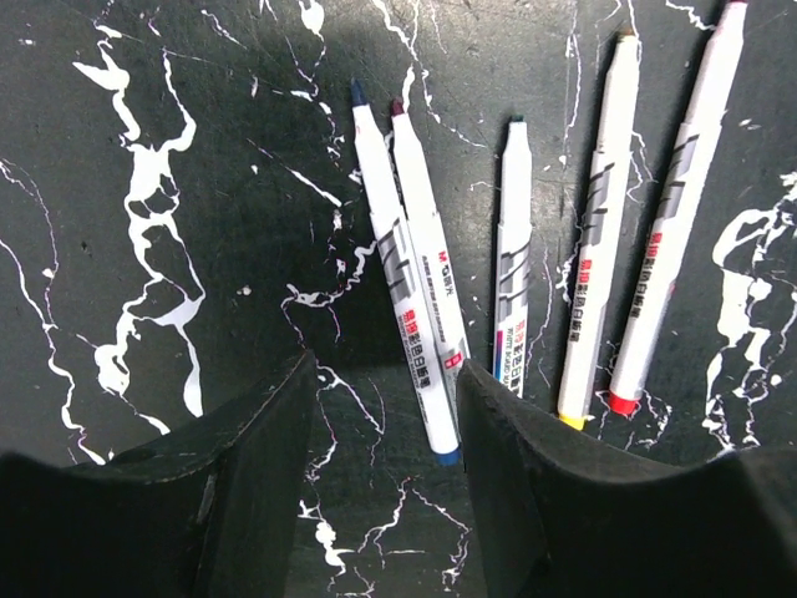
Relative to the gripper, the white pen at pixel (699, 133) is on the right.
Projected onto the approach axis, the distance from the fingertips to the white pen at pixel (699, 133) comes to 4.2cm.
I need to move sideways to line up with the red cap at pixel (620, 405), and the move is 8.5cm right.
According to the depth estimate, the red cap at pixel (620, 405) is 17.5cm from the camera.
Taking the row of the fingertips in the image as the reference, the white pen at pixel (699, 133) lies above it.
